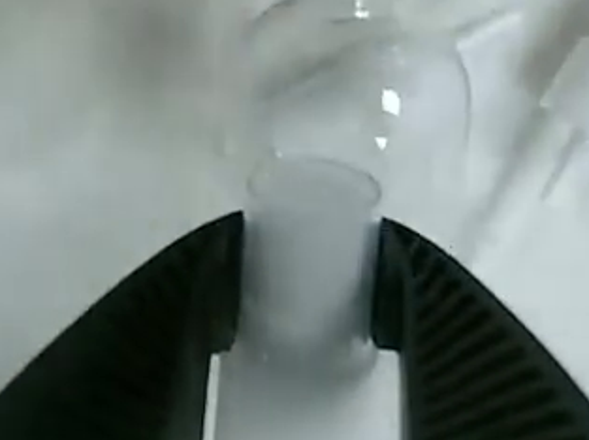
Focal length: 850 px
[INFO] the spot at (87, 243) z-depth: 19.7 cm
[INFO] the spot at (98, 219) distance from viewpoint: 19.6 cm
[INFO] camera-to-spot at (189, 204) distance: 19.4 cm
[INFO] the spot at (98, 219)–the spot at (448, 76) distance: 8.5 cm
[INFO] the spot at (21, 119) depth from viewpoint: 19.2 cm
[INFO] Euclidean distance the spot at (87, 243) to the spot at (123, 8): 5.4 cm
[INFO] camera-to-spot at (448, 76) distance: 18.3 cm
